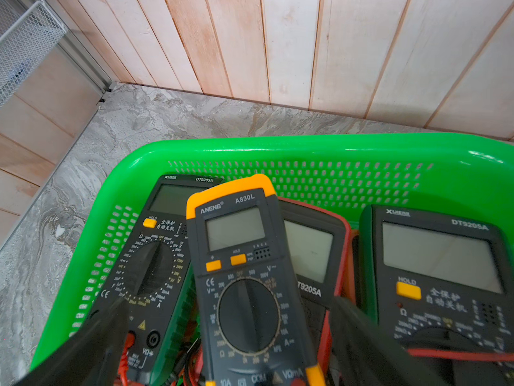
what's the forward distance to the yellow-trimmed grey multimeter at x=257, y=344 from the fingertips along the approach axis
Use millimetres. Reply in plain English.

Depth-wise, along the approach, the yellow-trimmed grey multimeter at x=257, y=344 lies in front of the fingers by 8 millimetres.

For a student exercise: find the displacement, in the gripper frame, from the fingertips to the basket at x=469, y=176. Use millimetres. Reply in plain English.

Expressed in the hand's own frame, the displacement to the basket at x=469, y=176 is 178 millimetres right, 22 millimetres up and 88 millimetres forward.

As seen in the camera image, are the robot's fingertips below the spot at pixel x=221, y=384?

No.

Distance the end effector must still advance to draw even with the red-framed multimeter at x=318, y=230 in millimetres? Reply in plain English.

Along where the gripper points, the separation between its tips and the red-framed multimeter at x=318, y=230 is 76 millimetres.

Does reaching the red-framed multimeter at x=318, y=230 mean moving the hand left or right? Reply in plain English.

For alignment with the red-framed multimeter at x=318, y=230, the direction of travel is right.

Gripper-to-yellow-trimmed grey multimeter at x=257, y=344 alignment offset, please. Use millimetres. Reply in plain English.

Depth aside, aligning with the yellow-trimmed grey multimeter at x=257, y=344 needs a move of 14 millimetres right and 37 millimetres down.

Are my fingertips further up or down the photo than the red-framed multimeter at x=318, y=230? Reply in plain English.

In the photo, the fingertips appear further down.

